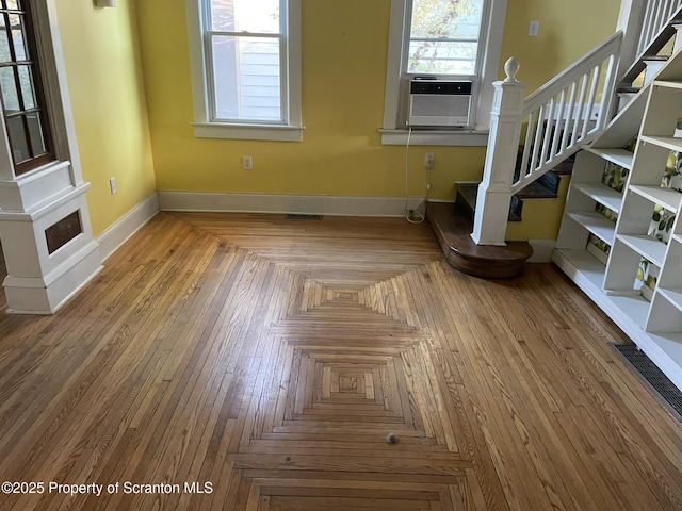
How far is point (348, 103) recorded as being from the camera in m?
4.29

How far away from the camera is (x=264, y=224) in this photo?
4.37 metres

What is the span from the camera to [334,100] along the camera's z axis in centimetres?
428

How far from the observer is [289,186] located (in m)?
4.56

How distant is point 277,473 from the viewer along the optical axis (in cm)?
183

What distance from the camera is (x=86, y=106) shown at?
3.27m

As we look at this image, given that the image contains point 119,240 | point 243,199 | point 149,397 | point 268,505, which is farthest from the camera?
point 243,199

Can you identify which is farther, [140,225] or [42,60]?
[140,225]

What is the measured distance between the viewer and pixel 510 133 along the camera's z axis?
3.30 meters

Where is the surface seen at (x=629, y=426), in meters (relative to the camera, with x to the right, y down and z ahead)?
(1.20, 0.71, 2.10)

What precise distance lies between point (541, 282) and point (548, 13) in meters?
2.18

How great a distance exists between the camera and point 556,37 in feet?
13.3

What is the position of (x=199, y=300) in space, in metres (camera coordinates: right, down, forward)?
(-0.85, 0.27, 3.04)

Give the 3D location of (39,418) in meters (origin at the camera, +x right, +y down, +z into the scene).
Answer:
(-1.22, 0.66, 2.04)

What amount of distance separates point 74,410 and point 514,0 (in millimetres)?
4054

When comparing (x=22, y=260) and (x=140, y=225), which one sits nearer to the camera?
(x=22, y=260)

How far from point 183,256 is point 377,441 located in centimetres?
225

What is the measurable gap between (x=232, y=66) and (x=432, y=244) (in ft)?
7.25

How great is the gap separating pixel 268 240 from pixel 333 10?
1.90 m

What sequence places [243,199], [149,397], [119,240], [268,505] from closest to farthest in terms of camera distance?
[268,505]
[149,397]
[119,240]
[243,199]

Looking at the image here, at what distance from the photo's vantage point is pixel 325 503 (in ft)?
5.66

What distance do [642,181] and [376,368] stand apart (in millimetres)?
1828
